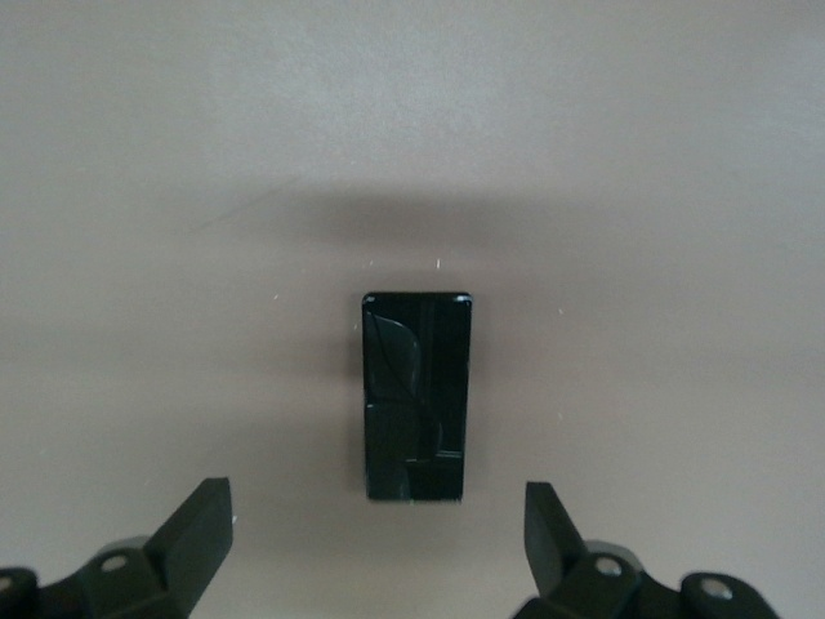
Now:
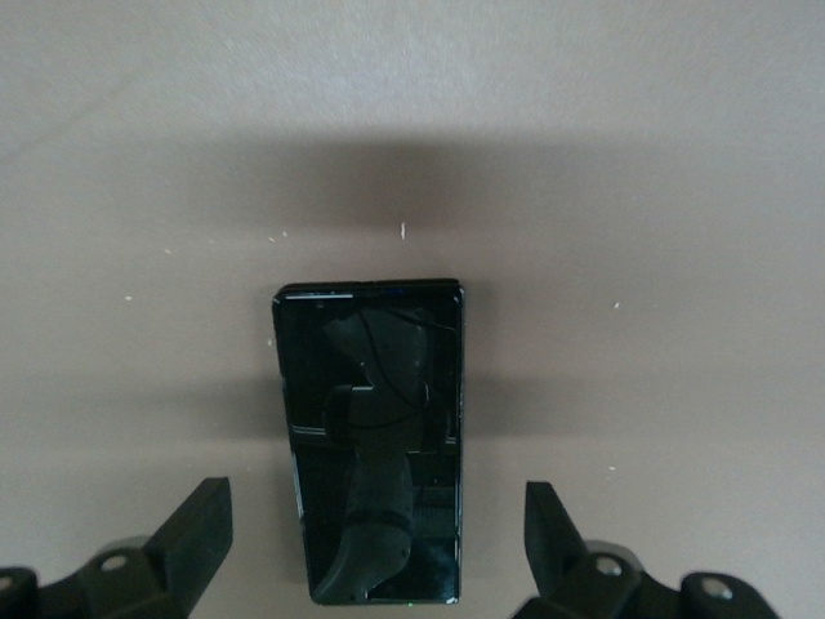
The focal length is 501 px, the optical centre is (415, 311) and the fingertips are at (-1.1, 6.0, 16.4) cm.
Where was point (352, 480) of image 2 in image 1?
[396, 416]
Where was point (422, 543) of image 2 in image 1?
[439, 463]
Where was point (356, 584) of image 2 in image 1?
[397, 487]
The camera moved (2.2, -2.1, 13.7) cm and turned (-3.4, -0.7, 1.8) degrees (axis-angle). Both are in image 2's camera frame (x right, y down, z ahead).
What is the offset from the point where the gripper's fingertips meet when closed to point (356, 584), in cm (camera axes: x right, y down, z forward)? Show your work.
Match in image 1: (397, 487)
Lens distortion: small
With the camera's turn undone = (397, 487) rotated by (3.4, 0.7, -1.8) degrees = (408, 455)
Shift in y = 455 − 584 = -129 px
Pixels from centre = 455 − 311 = 144 px
Depth = (focal length × move down − pixels from centre × move ahead) ÷ shift = (501 × (-2.1) − 144 × 13.7) ÷ (-129) = (-1052.1 − 1972.8) ÷ (-129) = -3024.9 ÷ (-129) = 23.4 cm
Right of the camera ≈ -2.8 cm
Down from the camera ≈ 12.9 cm
Offset = (right, down, depth) − fingertips = (-2.8, 12.9, 23.4) − (-1.1, 6.0, 16.4) = (-1.7, 6.9, 7.0) cm
Between the fingers? no
